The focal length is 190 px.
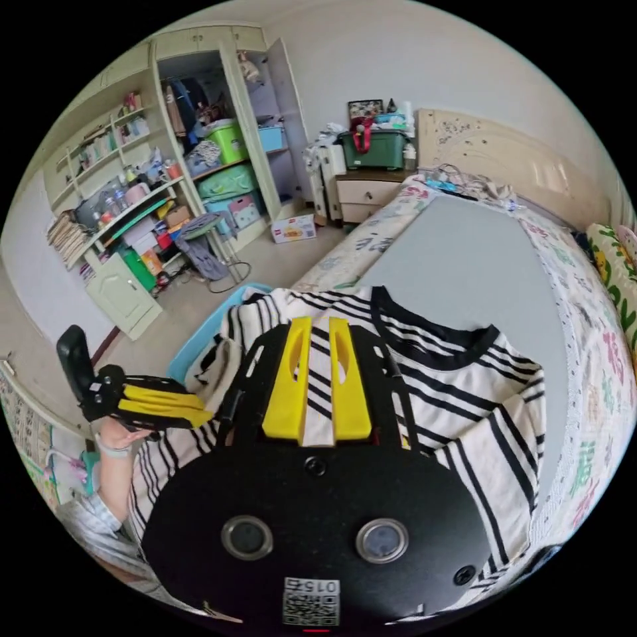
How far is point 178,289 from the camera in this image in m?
1.461

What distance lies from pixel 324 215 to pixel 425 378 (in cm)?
168.1

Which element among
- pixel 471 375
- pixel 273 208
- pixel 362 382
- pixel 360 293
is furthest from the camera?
pixel 273 208

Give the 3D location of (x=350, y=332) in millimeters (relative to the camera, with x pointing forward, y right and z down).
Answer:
(103, 18, 6)

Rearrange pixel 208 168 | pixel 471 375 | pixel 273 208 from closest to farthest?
1. pixel 471 375
2. pixel 208 168
3. pixel 273 208

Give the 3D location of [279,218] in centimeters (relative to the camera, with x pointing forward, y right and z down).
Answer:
(178.2, -41.9, -108.9)

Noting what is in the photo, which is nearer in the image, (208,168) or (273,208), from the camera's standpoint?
(208,168)

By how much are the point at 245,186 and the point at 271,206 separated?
325 mm

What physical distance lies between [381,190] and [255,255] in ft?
3.708

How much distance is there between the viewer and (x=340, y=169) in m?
1.206

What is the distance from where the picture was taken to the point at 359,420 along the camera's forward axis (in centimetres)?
6.1

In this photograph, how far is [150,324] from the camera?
1231 mm

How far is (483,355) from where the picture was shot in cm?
19.0

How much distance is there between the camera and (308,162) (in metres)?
1.177

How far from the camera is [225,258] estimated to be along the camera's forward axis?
1.521m

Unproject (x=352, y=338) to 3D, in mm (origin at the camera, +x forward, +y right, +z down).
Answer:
(99, 18, 9)

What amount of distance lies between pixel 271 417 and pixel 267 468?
21 mm

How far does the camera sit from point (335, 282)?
0.378 m

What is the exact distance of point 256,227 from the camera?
1711mm

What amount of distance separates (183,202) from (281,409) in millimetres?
1891

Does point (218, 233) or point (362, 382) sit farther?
point (218, 233)

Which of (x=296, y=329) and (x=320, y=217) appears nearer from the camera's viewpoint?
(x=296, y=329)

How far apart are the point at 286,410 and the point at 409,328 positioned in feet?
0.758
